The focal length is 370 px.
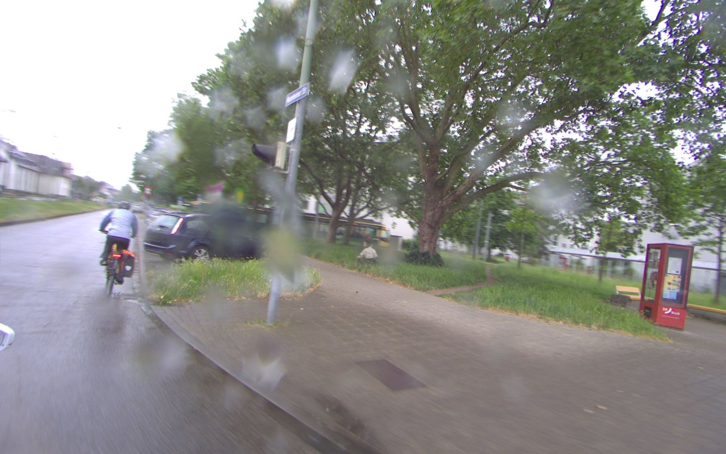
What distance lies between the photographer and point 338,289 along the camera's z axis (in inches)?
388

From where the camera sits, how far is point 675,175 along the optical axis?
15.5 meters

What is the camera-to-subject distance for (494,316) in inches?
341

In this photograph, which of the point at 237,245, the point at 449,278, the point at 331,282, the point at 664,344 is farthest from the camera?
the point at 449,278

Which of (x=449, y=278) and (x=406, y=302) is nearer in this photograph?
(x=406, y=302)

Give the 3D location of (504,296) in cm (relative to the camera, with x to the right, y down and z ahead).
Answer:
(402, 165, 1073)

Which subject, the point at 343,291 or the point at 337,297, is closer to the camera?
the point at 337,297

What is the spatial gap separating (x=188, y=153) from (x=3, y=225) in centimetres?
2010

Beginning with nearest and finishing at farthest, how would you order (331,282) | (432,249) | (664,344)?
(664,344) < (331,282) < (432,249)

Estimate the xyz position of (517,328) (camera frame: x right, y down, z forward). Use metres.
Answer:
(3.11, 1.80, 7.62)

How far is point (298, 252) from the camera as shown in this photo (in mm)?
19732

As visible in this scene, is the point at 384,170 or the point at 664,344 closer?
the point at 664,344

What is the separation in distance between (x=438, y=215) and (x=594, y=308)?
755cm

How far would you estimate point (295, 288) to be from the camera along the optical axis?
8451 millimetres

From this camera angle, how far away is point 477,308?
9354 millimetres

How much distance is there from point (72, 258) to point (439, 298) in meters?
9.61

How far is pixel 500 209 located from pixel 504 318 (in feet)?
153

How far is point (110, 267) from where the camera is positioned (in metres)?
6.27

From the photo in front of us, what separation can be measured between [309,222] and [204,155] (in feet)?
50.0

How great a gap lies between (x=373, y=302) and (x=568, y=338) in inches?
160

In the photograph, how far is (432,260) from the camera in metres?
16.6

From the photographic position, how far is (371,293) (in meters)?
9.91

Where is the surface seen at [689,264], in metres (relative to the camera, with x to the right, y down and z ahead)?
(8.73, 0.71, 10.02)
